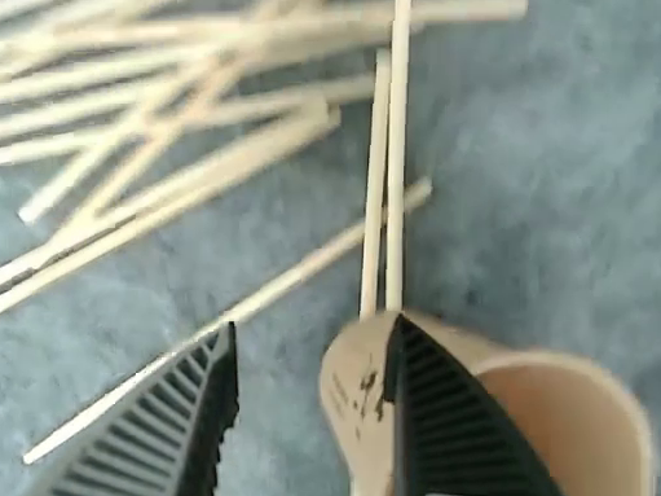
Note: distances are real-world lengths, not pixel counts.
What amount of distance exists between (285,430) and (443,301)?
7.6cm

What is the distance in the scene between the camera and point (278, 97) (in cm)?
20.3

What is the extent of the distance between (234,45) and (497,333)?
137 mm

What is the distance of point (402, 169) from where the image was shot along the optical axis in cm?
20.8

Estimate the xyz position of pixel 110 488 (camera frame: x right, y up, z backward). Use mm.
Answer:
(-32, -35, -83)

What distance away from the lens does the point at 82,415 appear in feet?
0.72

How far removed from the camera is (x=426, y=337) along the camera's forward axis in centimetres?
12.8

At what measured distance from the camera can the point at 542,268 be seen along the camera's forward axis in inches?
8.46

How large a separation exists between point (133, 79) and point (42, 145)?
40 mm

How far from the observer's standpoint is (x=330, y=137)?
20.6 centimetres

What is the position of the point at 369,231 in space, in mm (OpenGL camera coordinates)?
(14, 6, -211)

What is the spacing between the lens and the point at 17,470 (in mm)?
223

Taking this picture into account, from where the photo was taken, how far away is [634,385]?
0.22 metres

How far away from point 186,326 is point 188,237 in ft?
0.11

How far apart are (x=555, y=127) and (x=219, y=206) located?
11.8cm

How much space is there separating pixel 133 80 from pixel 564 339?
0.18m

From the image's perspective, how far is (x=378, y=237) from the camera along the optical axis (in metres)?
0.21

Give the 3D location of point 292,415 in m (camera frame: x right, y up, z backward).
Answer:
(-0.014, -0.063, -0.219)
